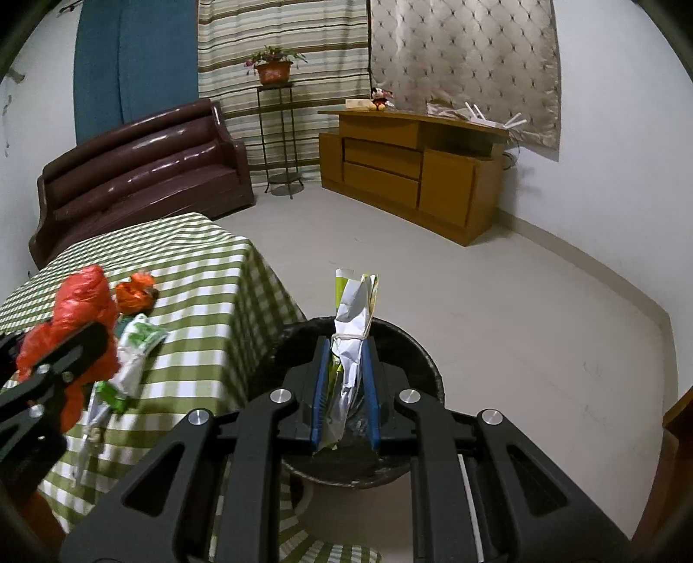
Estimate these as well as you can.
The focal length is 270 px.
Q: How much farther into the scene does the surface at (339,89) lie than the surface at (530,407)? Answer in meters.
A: 1.22 meters
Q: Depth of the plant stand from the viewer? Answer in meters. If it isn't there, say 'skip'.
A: 1.90 meters
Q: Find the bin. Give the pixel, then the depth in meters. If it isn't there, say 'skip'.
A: (416,360), 0.31 meters
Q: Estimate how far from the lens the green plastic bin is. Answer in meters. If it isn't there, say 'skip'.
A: skip
